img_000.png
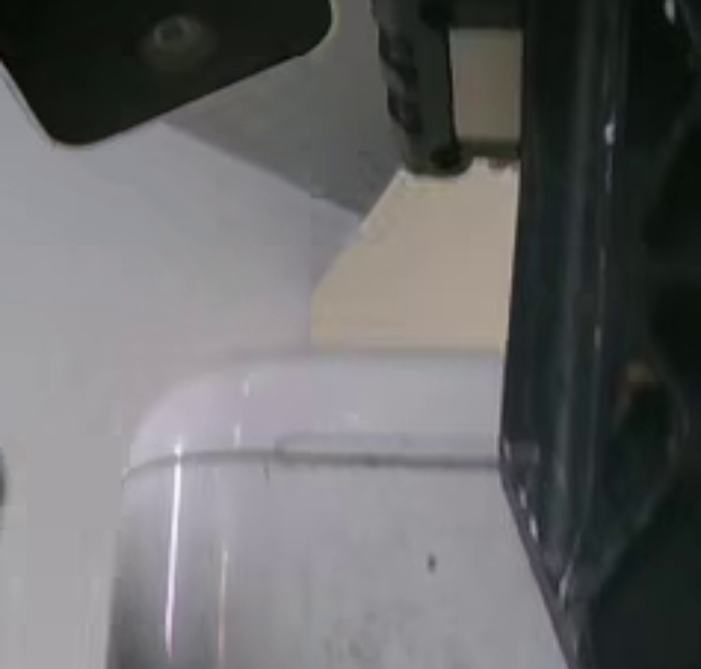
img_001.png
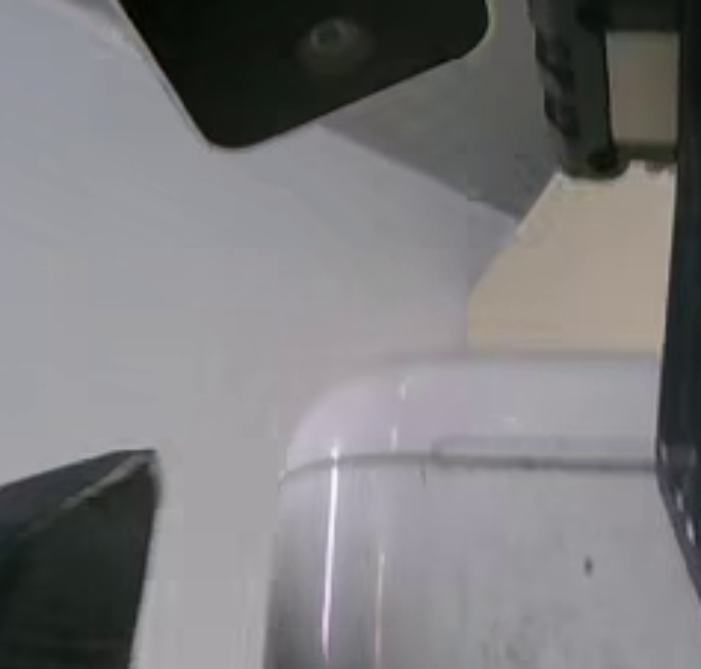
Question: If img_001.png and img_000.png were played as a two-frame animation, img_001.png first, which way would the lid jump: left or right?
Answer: left

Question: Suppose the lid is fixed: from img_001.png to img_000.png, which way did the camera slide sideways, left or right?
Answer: right

